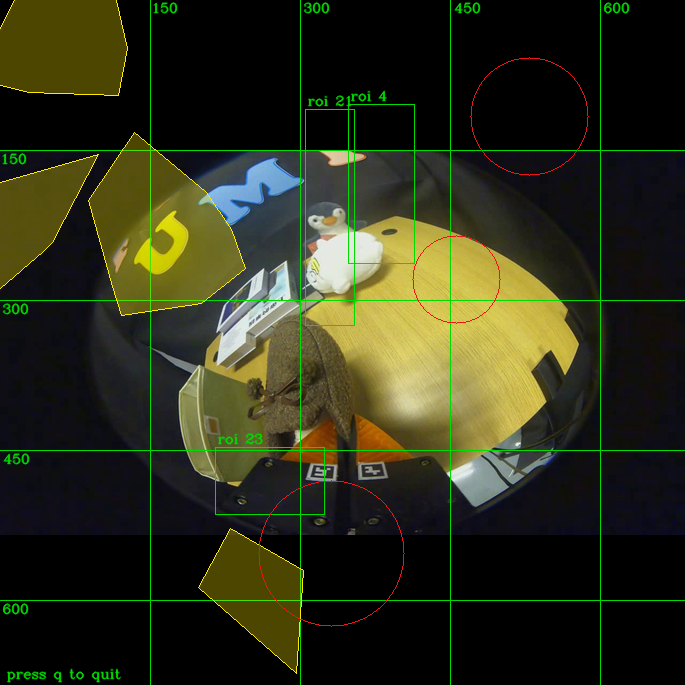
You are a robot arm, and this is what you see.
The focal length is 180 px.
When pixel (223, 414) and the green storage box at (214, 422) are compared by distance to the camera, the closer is the green storage box at (214, 422).
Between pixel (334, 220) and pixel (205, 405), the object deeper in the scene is pixel (334, 220).
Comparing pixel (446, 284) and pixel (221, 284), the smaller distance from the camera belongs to pixel (446, 284).
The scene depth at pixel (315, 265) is 357 millimetres.
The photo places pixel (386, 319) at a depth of 321 millimetres.
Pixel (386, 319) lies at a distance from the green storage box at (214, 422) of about 387 millimetres.
